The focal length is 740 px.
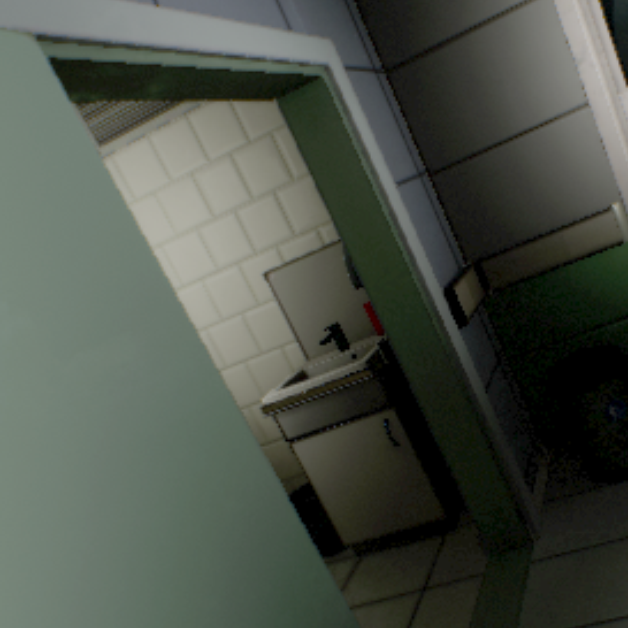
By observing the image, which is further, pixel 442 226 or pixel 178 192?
pixel 178 192

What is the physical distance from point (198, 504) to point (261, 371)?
3.07m

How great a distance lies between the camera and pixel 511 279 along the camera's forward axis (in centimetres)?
356

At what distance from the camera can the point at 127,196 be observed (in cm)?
431

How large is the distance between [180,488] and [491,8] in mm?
2863

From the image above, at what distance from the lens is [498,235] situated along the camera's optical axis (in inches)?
141

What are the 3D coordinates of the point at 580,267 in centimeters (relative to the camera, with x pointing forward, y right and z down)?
(347, 131, -23)

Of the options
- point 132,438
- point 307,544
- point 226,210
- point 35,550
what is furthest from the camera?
point 226,210

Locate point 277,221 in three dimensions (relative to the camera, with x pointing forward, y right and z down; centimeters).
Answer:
(402, -15, -45)

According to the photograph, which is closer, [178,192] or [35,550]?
[35,550]

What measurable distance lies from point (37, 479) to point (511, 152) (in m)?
2.95

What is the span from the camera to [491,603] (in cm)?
270

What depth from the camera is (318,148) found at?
114 inches

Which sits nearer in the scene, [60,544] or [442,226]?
[60,544]

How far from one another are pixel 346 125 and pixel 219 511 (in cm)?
190

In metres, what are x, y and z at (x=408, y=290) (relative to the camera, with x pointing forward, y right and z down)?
(2.91, 0.39, -0.08)

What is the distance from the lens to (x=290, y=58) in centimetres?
256

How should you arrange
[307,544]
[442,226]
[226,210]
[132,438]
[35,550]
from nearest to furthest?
[35,550]
[132,438]
[307,544]
[442,226]
[226,210]

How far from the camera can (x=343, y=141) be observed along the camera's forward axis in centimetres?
285

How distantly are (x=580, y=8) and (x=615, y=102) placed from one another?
0.43 metres

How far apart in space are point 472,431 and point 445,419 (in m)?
0.13

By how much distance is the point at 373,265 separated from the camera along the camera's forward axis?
2.94m

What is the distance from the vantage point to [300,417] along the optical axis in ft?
11.8
